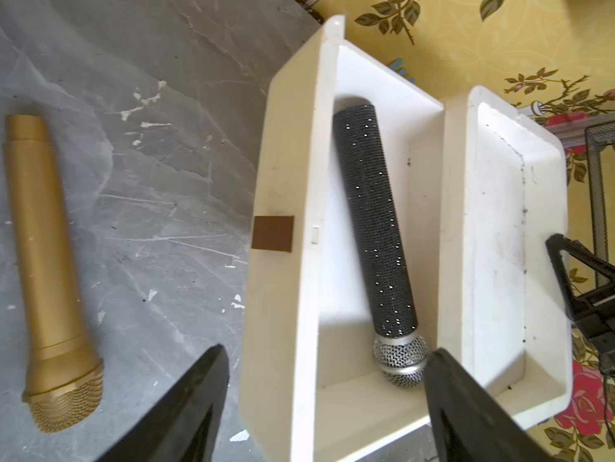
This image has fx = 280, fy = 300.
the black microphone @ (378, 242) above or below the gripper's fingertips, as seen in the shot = above
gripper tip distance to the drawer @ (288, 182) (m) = 0.10
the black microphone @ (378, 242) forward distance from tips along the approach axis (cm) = 13
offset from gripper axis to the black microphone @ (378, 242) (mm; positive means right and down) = (+47, +41)
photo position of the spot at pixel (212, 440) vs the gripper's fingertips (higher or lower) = lower
